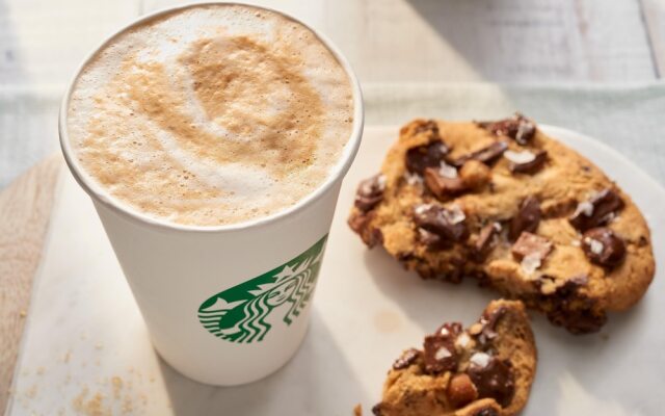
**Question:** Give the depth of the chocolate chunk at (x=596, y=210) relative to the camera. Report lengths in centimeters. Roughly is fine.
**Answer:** It's about 41 cm away.

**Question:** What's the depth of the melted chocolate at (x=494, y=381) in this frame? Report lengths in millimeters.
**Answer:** Estimated at 379 mm.

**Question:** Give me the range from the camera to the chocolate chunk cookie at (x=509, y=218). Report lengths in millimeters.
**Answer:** 409 mm, roughly.

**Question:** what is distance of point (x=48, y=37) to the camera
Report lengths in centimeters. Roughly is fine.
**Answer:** Roughly 53 cm from the viewpoint.

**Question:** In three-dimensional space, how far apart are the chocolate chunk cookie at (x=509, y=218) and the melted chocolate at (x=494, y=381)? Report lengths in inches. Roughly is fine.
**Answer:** I get 2 in.

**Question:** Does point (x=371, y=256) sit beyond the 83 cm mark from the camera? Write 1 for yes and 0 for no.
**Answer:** 0

